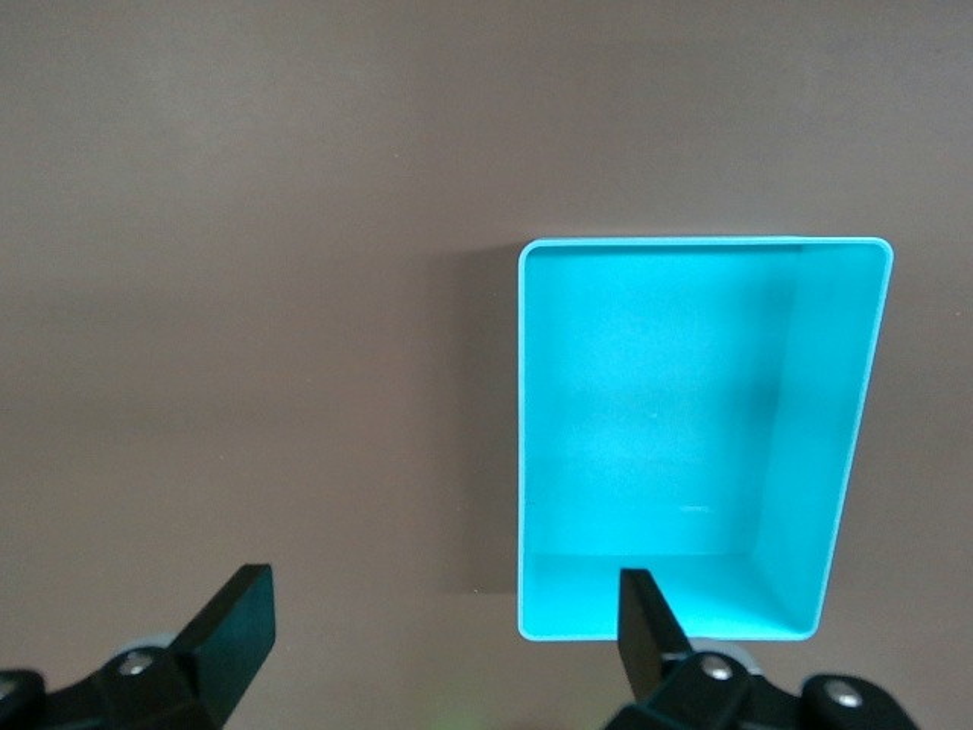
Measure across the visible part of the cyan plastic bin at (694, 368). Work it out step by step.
Real span ≈ 26.0 cm
Edge pixels: (520, 438), (855, 438)
Apparent span = 855 − 520 = 335 px
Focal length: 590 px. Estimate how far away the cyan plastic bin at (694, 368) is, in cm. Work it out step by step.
Depth = focal length × real span / apparent span = 590 × 26.0 / 335 = 45.8 cm
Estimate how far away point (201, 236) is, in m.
0.483
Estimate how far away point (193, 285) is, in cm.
49.5
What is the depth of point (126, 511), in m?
0.560
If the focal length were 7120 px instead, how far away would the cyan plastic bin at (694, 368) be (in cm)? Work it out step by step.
Depth = focal length × real span / apparent span = 7120 × 26.0 / 335 = 552.6 cm
